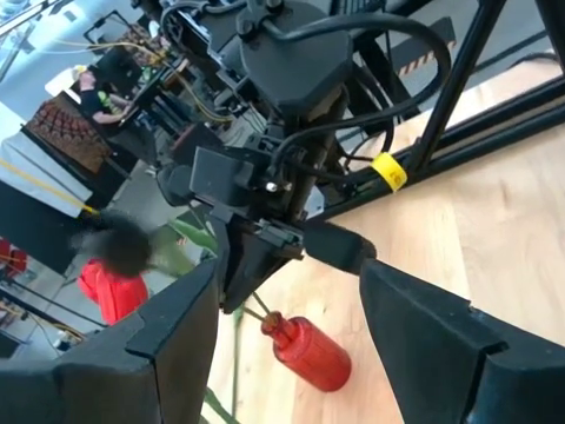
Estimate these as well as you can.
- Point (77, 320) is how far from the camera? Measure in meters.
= 3.338
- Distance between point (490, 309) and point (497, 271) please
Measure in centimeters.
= 4.7
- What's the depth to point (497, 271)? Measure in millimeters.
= 443
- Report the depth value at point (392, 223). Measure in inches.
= 23.5
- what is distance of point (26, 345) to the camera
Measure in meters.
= 3.669
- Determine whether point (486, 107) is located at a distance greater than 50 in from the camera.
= No.
